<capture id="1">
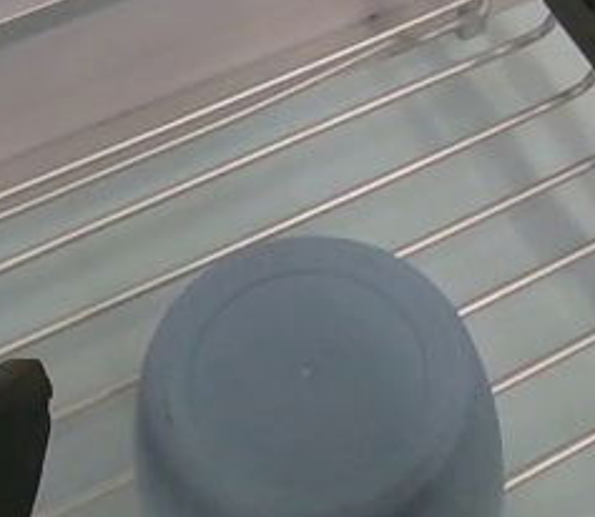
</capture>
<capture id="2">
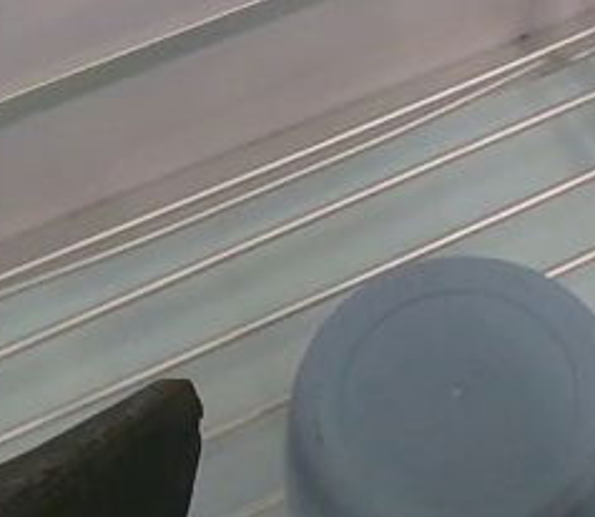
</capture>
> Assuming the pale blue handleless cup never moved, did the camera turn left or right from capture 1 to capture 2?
left
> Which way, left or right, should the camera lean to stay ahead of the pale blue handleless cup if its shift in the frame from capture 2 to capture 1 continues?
left
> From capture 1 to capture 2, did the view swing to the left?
yes
